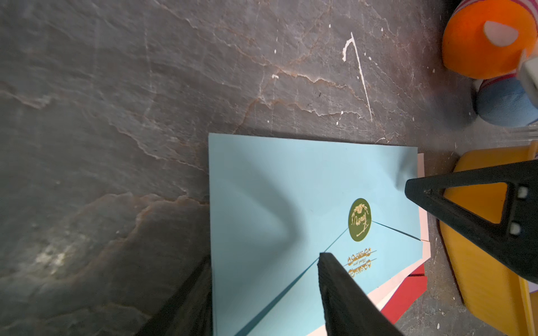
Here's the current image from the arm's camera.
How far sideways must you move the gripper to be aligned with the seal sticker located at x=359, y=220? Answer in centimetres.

Right by 7.3 centimetres

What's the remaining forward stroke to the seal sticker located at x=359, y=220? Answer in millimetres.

52 millimetres

